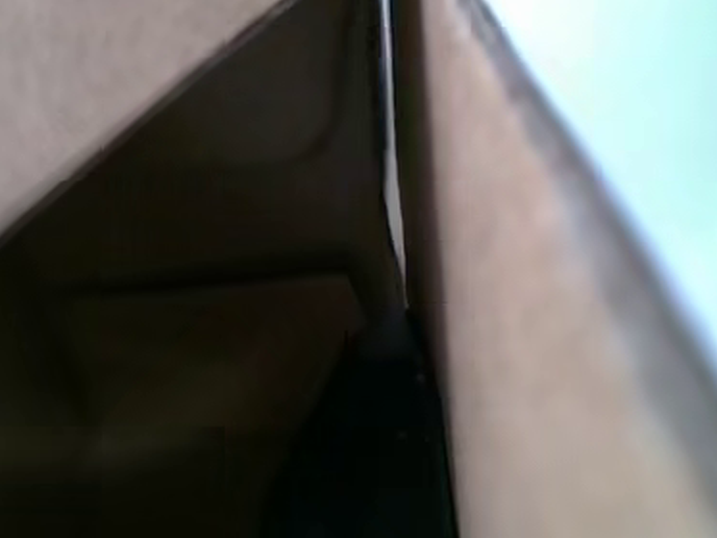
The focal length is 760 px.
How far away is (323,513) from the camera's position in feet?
0.205

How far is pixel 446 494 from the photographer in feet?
0.211

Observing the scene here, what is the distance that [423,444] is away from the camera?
67 millimetres

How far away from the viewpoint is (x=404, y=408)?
0.070 meters

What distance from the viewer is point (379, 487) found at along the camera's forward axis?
0.064 metres

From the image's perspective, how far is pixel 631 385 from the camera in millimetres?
52

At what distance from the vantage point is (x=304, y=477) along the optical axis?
65mm

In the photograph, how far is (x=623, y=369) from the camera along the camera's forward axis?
5.2cm

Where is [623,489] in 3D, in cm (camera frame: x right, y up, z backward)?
(1.8, -1.5, -5.3)

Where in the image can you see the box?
[116, 389]
